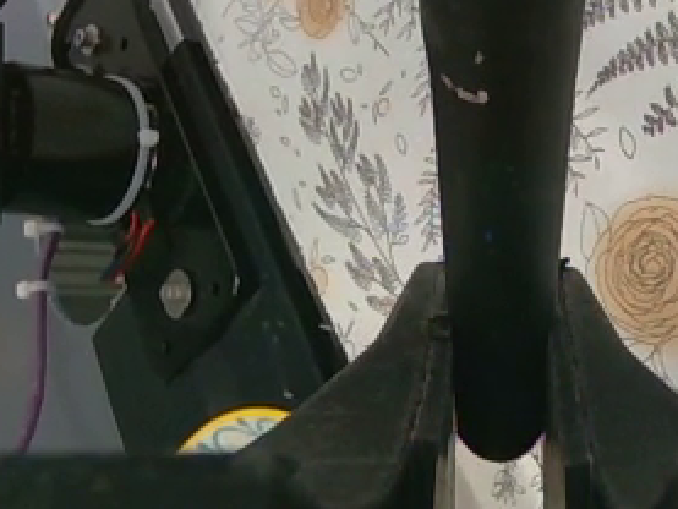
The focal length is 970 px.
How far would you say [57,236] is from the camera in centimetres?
49.5

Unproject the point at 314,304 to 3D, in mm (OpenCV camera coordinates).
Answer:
(-8, 18, 358)

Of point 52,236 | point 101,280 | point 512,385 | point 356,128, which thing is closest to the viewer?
point 512,385

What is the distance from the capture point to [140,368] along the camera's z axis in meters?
0.438

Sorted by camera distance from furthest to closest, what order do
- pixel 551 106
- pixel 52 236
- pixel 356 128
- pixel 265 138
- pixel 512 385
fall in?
pixel 52 236 > pixel 265 138 > pixel 356 128 > pixel 512 385 > pixel 551 106

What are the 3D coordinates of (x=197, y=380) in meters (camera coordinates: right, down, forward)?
(-0.055, 0.049, 0.404)

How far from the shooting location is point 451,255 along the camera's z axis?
0.370ft

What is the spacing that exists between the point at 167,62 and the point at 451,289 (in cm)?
34.2

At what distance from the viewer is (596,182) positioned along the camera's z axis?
0.263 m

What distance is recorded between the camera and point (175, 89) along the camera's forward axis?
0.425 meters

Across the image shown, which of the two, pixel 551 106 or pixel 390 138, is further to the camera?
pixel 390 138

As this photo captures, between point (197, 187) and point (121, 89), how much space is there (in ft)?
0.189

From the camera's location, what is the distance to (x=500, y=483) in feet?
0.931

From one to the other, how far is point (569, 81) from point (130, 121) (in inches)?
13.55

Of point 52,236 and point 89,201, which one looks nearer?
point 89,201

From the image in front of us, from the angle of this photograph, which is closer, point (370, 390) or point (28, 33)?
point (370, 390)

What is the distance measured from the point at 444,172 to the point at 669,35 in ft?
0.556

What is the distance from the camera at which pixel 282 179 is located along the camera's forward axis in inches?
14.63

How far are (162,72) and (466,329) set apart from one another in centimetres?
33.8

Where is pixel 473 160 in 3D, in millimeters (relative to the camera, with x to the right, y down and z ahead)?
(14, -10, 98)

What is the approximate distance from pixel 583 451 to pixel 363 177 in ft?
0.860

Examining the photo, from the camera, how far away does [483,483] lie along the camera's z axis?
11.36 inches

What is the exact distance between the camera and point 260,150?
38.4cm
